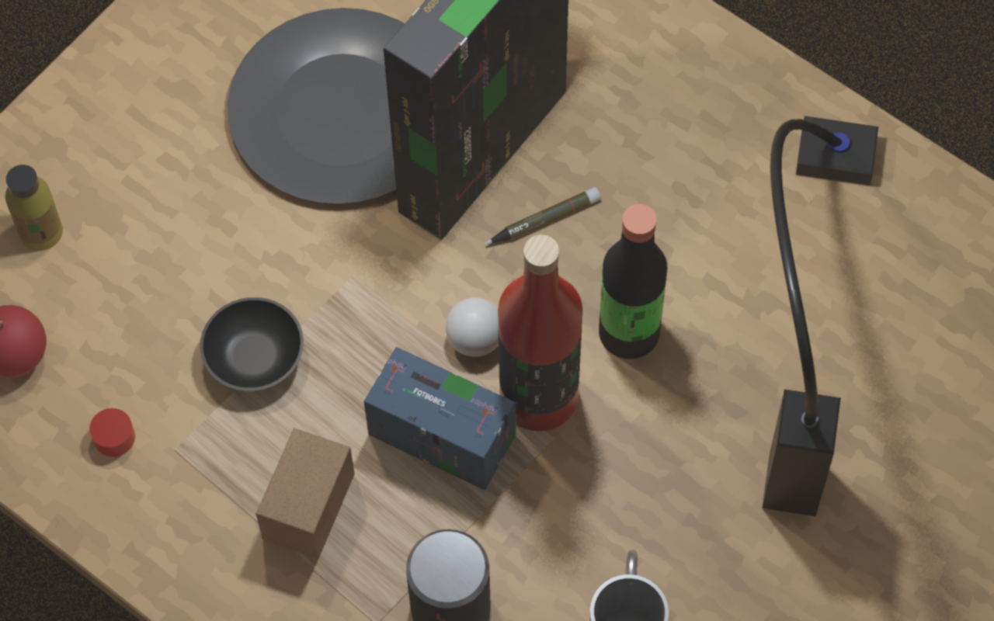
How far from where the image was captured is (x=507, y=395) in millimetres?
2338

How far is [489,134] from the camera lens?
241.2cm

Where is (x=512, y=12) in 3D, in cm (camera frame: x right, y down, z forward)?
(1.4, -27.2, 227.4)

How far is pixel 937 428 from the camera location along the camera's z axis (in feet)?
7.796

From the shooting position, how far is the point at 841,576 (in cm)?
231.1

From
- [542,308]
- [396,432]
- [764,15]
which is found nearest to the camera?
[542,308]

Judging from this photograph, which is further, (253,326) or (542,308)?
(253,326)

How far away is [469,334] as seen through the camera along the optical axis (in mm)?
2369

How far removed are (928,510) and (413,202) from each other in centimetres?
57.7

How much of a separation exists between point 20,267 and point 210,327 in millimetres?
212

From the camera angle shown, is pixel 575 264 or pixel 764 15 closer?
pixel 575 264

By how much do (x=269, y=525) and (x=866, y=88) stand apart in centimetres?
135.6

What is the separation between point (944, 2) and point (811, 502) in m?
1.281

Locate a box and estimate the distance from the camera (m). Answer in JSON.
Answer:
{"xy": [468, 97], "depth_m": 2.302}

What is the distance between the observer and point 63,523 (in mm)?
2341

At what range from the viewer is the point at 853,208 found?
97.69 inches

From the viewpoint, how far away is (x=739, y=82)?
2547 millimetres

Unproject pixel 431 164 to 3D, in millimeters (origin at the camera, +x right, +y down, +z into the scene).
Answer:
(-62, -137, 2339)
